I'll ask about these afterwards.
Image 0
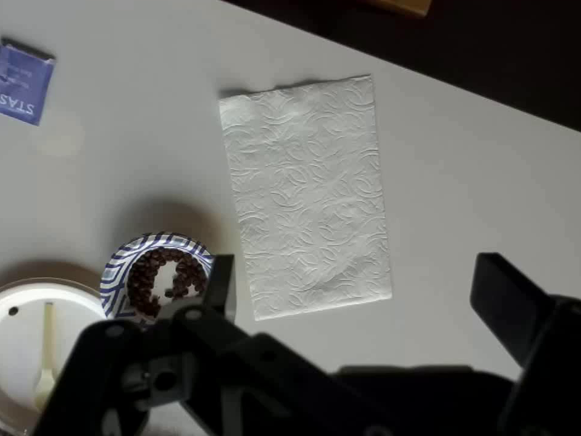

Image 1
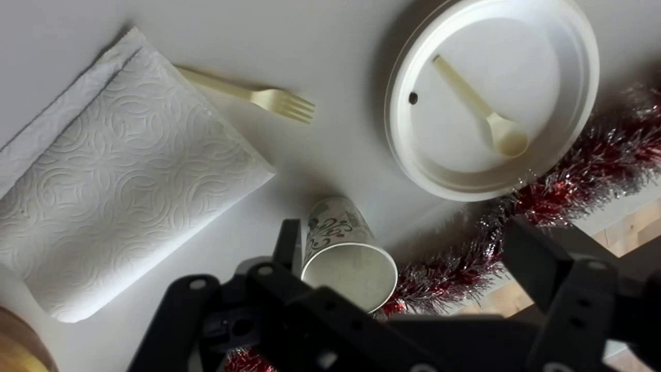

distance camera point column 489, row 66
38.6 centimeters
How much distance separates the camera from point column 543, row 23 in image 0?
131.5 centimeters
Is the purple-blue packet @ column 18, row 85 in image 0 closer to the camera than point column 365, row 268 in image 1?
nope
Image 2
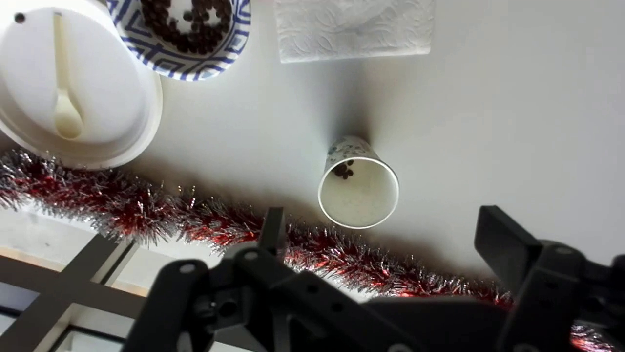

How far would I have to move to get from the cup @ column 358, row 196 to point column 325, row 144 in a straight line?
8.3 centimeters
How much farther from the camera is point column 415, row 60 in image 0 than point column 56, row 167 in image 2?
82.8 centimeters
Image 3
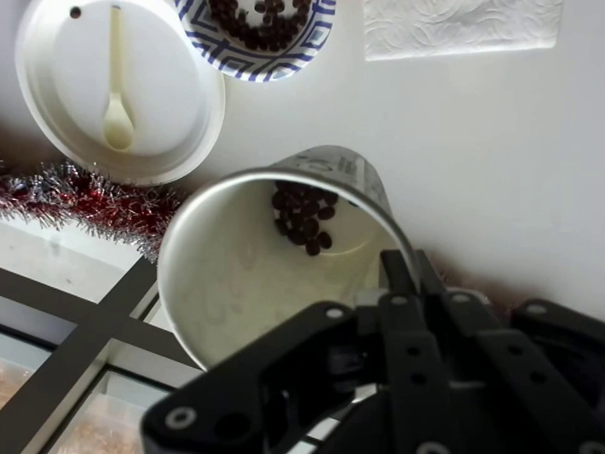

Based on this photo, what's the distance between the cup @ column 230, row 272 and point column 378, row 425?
12.8 centimeters
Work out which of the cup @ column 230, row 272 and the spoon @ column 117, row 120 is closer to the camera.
the cup
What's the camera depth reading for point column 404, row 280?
14.1 centimeters
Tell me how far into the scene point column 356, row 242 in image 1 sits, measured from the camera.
31.6 centimeters
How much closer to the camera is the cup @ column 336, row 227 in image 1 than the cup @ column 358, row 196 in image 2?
13.2 centimeters
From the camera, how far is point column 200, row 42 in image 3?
45.0 centimeters
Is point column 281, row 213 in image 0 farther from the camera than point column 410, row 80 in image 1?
yep
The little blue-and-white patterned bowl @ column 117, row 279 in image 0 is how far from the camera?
51.8 centimeters
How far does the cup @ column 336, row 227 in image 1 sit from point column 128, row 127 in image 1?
21.9 centimeters
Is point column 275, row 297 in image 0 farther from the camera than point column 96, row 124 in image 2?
yep
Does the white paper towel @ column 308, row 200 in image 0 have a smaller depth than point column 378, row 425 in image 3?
nope
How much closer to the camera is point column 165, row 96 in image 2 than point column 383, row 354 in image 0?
14.6 centimeters
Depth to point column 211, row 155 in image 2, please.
49.4 centimeters
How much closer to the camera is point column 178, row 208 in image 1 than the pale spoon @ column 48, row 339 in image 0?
16.8 centimeters
